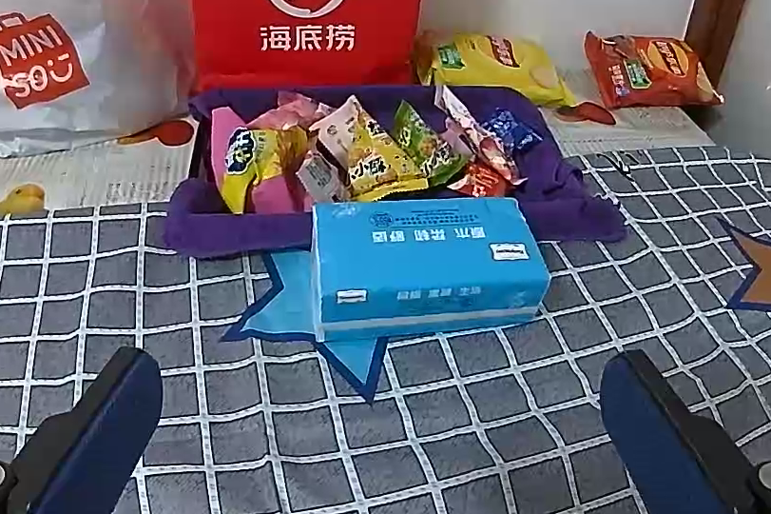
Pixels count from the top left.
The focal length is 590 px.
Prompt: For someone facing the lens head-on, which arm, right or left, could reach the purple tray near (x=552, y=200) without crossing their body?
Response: left

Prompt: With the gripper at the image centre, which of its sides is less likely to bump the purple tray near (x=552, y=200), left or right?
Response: left

